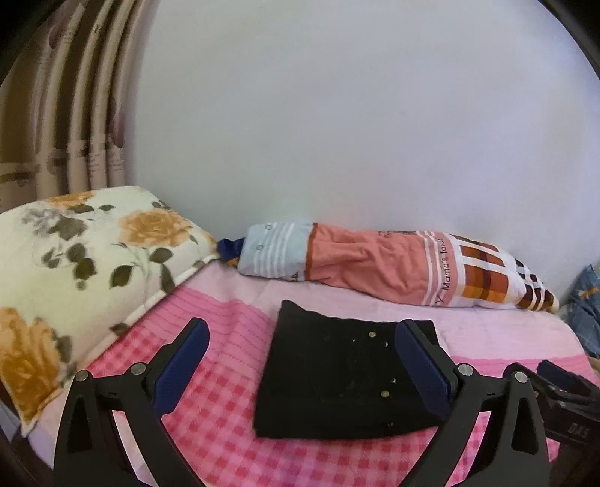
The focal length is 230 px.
Query: What's the camera's distance to the pink bed sheet seen at (233, 442) in metres? Answer in JSON.
Result: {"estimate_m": 0.189}
Query: Out of the spot at pixel (421, 230) and the black pants seen at (338, 375), which is closer in? Answer in JSON.
Result: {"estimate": "black pants seen at (338, 375)"}
Query: Tell me the distance between the camera and the spot at pixel (253, 70). Give it in metres. Answer in JSON.
Result: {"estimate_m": 0.459}
Query: Is the spot at pixel (254, 251) out past 0.9 m from the camera? Answer in JSON.
Result: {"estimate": false}
Query: From the spot at pixel (421, 230), how far is the pink bed sheet seen at (233, 442) in metres? Answer in JSON.
Result: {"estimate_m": 0.608}
